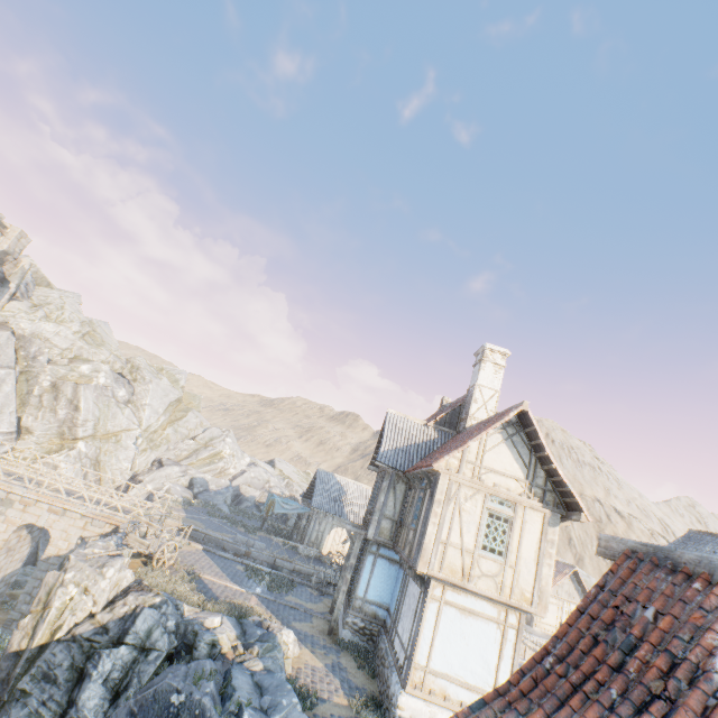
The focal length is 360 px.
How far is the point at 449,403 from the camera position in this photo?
24203mm

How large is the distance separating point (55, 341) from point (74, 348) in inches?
69.2

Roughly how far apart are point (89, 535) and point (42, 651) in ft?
32.9

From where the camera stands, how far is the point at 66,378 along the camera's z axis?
115ft

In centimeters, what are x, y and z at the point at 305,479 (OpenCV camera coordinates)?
(-818, 1852, 5512)

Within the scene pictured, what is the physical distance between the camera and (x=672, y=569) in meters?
4.25

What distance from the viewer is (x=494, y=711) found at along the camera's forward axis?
3.93 m

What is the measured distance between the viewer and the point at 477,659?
10406mm

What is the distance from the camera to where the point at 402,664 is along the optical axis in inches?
432

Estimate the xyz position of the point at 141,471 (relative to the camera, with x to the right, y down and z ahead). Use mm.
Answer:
(-22184, 11522, 36688)

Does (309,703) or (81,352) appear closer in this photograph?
(309,703)

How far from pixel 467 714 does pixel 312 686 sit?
29.8ft

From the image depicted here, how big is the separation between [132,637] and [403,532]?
9.22 m

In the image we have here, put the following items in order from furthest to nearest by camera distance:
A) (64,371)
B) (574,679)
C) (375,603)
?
(64,371)
(375,603)
(574,679)

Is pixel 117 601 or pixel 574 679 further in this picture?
pixel 117 601

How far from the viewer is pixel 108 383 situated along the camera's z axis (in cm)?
3750

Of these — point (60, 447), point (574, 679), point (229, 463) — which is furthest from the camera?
point (229, 463)

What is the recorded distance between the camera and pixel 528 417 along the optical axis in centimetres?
1205

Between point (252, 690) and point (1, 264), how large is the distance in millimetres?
33112

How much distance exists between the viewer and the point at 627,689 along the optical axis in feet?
11.1

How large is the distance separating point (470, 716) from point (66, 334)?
1750 inches

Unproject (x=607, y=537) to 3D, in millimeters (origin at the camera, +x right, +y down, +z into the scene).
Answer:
(3680, 2650, 5316)

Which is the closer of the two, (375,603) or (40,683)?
(40,683)
